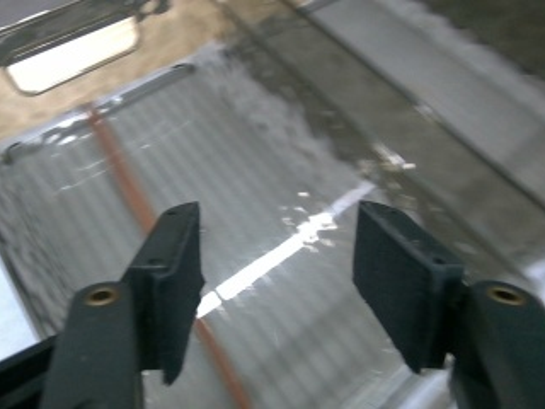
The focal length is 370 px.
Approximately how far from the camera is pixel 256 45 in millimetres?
204

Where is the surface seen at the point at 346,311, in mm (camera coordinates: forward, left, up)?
(207, -41, -59)

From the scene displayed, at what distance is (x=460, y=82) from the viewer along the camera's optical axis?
0.301 metres

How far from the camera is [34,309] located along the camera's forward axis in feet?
0.409

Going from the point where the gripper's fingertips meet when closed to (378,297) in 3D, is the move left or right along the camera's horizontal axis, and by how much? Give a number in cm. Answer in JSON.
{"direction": "right", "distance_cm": 2.4}

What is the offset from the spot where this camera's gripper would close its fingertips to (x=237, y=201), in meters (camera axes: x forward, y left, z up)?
(0.119, 0.024, 0.009)

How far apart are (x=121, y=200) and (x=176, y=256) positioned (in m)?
0.169

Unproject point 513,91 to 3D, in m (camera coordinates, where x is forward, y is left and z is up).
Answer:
(0.295, -0.185, 0.087)

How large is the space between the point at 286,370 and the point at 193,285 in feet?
0.405

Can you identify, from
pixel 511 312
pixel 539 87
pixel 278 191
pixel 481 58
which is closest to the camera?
pixel 511 312

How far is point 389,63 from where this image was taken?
0.998 feet

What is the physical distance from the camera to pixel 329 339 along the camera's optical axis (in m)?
0.199

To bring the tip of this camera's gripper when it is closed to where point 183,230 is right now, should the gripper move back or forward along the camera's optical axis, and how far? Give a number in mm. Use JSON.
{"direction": "back", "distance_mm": 27}

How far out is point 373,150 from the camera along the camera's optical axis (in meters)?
0.174

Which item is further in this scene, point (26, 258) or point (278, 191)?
point (278, 191)

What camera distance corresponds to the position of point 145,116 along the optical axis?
25.9 centimetres

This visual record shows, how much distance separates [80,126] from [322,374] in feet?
0.725

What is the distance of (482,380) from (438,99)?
26.7 cm

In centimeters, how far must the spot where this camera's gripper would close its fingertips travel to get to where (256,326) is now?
10.3

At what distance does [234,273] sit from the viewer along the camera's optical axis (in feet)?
0.692

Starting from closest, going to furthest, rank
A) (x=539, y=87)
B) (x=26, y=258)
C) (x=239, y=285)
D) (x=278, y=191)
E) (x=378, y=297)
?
(x=378, y=297)
(x=26, y=258)
(x=239, y=285)
(x=278, y=191)
(x=539, y=87)

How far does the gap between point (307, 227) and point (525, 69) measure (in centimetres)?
20.6

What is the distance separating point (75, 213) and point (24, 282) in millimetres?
94

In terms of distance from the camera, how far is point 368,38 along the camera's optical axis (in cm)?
31.7

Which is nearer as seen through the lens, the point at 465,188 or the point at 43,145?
the point at 465,188

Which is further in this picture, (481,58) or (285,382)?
(481,58)

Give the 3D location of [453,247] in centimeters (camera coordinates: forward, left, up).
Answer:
(16.3, -7.7, -1.9)
